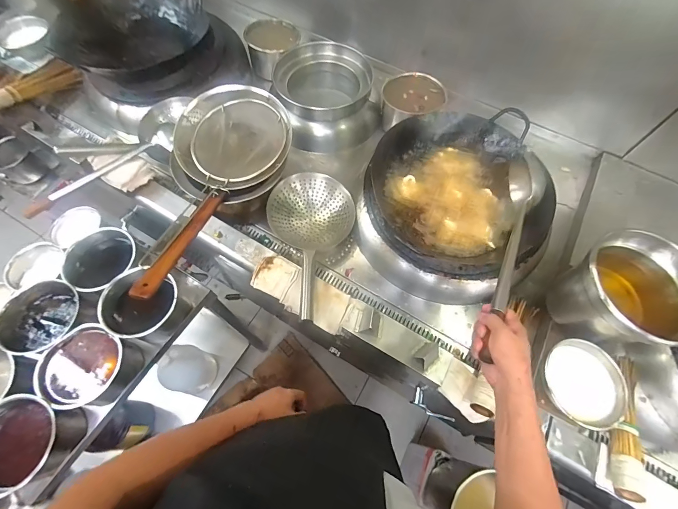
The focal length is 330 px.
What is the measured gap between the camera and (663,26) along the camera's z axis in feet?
2.825

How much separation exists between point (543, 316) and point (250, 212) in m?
0.826

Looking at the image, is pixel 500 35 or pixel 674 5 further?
pixel 500 35

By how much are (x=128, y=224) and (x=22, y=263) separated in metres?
0.353

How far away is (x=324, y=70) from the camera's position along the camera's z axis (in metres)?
1.092

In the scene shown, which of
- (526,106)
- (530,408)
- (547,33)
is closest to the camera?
(530,408)

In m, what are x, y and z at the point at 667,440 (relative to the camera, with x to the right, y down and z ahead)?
(0.767, 0.435, 0.756)

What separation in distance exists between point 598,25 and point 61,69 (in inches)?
67.73

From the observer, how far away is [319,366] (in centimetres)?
149.7

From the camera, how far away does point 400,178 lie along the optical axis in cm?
82.8

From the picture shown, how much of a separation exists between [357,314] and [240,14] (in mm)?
1210

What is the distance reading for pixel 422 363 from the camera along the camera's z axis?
28.94 inches

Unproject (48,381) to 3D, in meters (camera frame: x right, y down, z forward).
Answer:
(-0.558, 0.244, 0.633)

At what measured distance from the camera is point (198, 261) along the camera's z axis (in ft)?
5.526

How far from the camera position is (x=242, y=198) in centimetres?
80.4

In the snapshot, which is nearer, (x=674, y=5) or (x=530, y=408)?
(x=530, y=408)

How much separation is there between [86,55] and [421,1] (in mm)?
1091

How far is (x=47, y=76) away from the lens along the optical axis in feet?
3.637

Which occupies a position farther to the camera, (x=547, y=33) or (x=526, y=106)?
(x=526, y=106)

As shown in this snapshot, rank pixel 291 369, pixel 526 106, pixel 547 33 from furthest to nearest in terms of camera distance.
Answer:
1. pixel 291 369
2. pixel 526 106
3. pixel 547 33

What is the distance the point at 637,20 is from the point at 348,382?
1563mm

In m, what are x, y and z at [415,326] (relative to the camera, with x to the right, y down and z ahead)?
(0.201, 0.190, 0.855)

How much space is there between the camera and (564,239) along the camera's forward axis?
3.229ft
